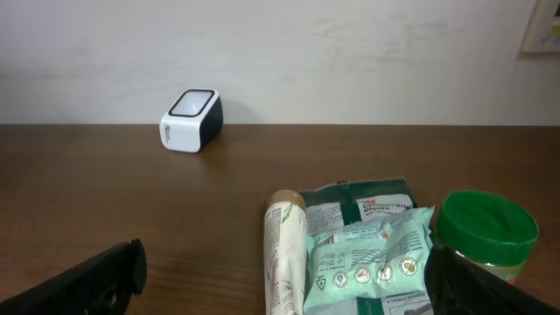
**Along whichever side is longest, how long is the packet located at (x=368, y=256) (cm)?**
about 10.4 cm

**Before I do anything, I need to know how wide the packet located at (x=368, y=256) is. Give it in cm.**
about 6.8 cm

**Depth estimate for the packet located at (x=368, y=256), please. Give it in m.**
about 0.237 m

